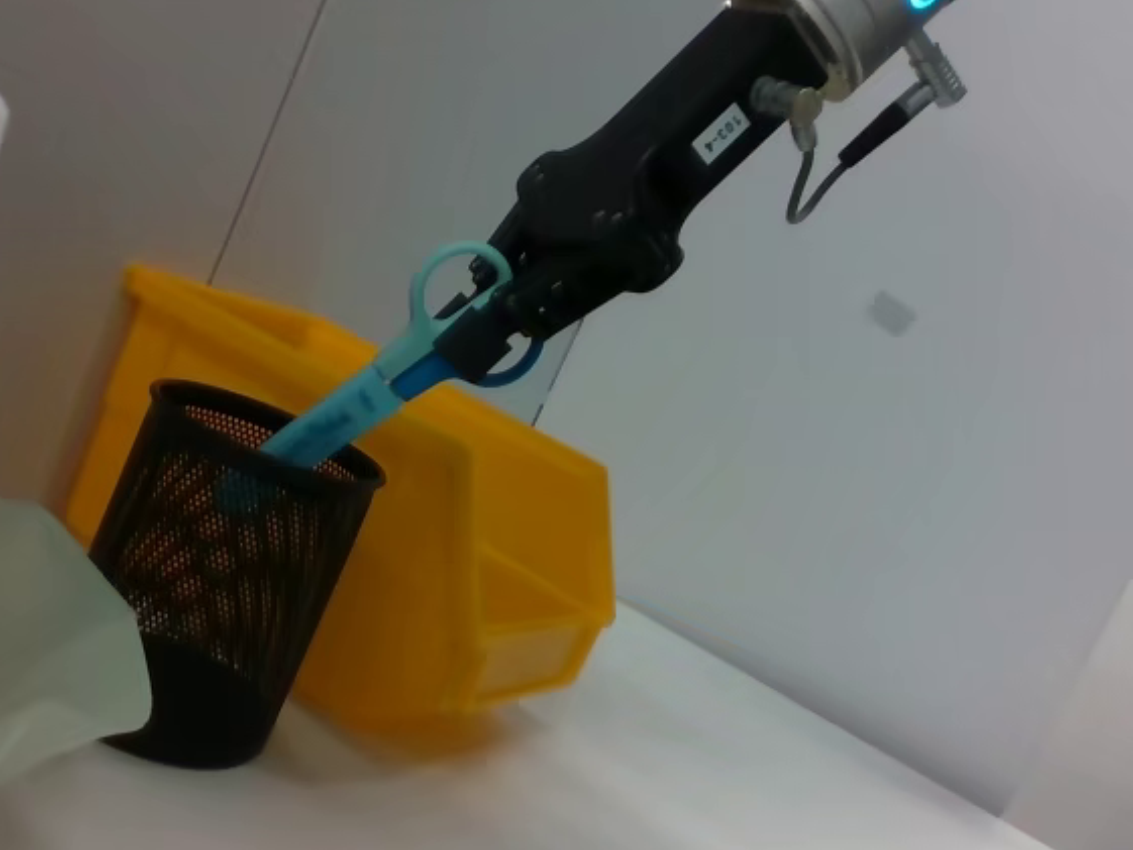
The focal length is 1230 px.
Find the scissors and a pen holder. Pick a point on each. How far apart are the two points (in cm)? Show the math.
Scissors: pixel (384, 374), depth ~ 39.8 cm
Pen holder: pixel (233, 574), depth ~ 38.5 cm
Offset in the image plane ~ 7.9 cm
Depth offset = 39.8 - 38.5 = 1.3 cm
Distance = sqrt(offset in the image plane**2 + depth offset**2) = sqrt(7.9**2 + 1.3**2) = 8.0 cm
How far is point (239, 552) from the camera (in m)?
0.383
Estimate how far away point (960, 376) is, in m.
0.821
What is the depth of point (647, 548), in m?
0.901
